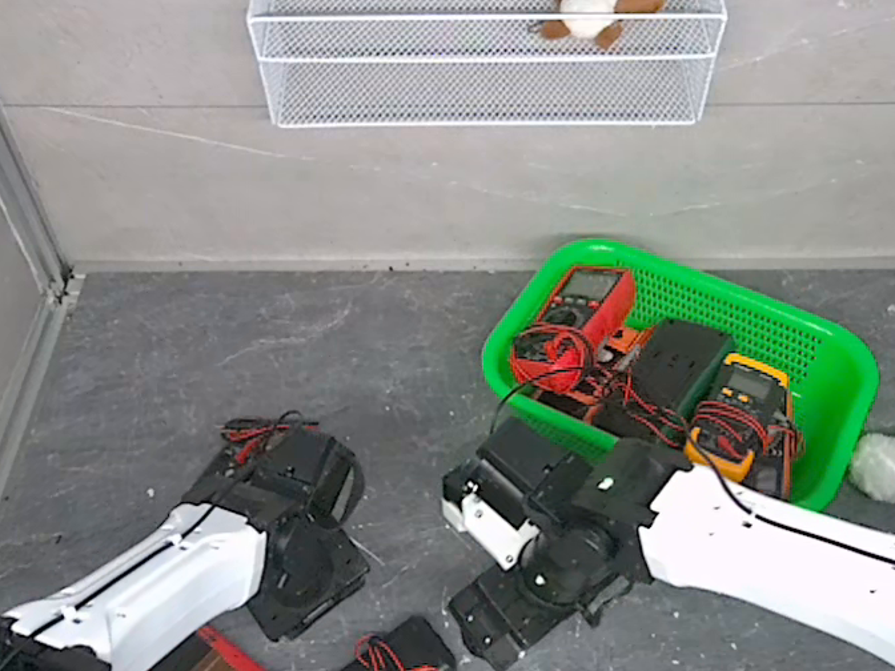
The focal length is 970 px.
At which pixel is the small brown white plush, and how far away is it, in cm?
(585, 8), 88.4 cm
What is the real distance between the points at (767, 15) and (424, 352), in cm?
51.9
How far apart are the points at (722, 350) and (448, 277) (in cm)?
36.2
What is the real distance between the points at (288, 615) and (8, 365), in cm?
59.8
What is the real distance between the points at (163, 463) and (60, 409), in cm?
14.9
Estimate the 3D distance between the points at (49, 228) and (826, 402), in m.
0.950
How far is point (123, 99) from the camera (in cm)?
108.0
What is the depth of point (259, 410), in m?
1.094
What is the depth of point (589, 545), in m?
0.603
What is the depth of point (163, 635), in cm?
54.5
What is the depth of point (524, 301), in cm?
107.1
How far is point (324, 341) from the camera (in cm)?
115.8
